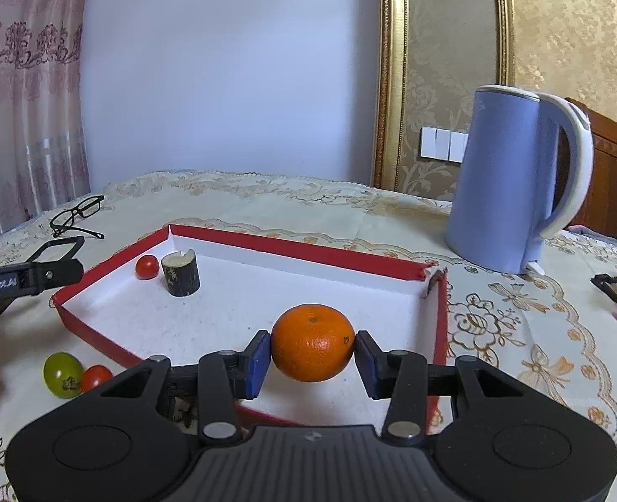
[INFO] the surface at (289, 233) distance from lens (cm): 42.7
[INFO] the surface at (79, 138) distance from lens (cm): 105.6
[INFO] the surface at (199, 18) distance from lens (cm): 82.9
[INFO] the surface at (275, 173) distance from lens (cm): 103.1
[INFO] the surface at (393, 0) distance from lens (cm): 64.8
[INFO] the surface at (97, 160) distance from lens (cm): 111.4
